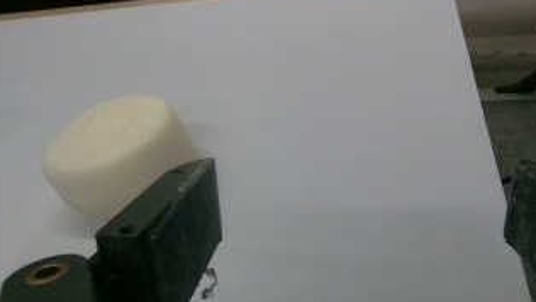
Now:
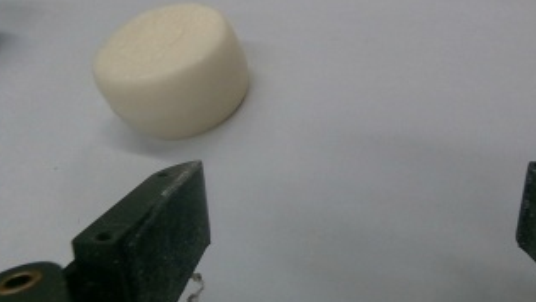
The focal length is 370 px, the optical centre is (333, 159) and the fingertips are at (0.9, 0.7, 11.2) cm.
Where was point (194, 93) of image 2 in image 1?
[141, 173]
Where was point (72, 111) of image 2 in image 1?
[20, 206]
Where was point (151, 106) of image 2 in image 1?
[99, 189]
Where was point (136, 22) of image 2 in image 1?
[85, 116]
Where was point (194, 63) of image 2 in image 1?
[139, 146]
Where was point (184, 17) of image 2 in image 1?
[130, 107]
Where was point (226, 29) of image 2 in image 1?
[170, 114]
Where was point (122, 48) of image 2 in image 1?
[71, 140]
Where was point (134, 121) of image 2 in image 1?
[83, 206]
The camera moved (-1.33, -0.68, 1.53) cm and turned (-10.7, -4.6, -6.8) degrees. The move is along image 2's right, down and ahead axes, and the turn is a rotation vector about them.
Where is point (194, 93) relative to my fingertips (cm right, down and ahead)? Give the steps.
In image 1: (141, 173)
Lens distortion: small
Corrected for the turn = (141, 173) rotated by (10.7, 4.6, 6.8) degrees = (178, 84)
Disparity in x = 178 - 194 = -16 px
Pixels from centre = 178 - 333 = -155 px
Depth = (focal length × move right - pixels from centre × move ahead) / disparity = (370 × (-1.33) - (-155) × 1.53) / (-16) = (-492.1 - (-237.15)) / (-16) = -254.95 / (-16) = 15.9 cm
Right of the camera = (x - centre x) × depth / focal length = (194 - 333) × 15.9 / 370 = -6.0 cm
Down from the camera = (y - centre y) × depth / focal length = (93 - 159) × 15.9 / 370 = -2.8 cm
From the fingertips = (right, down, depth) - fingertips = (-6.0, -2.8, 15.9) - (0.9, 0.7, 11.2) = (-6.9, -3.5, 4.7) cm
Between the fingers? no
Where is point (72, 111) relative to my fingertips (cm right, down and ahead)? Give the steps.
In image 1: (20, 206)
Lens distortion: small
Corrected for the turn = (20, 206) rotated by (10.7, 4.6, 6.8) degrees = (68, 102)
Disparity in y = 102 - 111 = -9 px, too small to triangulate
Depth by eye ≈ 19.2 cm
Right of the camera ≈ -13.7 cm
Down from the camera ≈ -2.5 cm
From the fingertips = (right, down, depth) - fingertips = (-13.7, -2.5, 19.2) - (0.9, 0.7, 11.2) = (-14.6, -3.2, 8.0) cm
Between the fingers? no
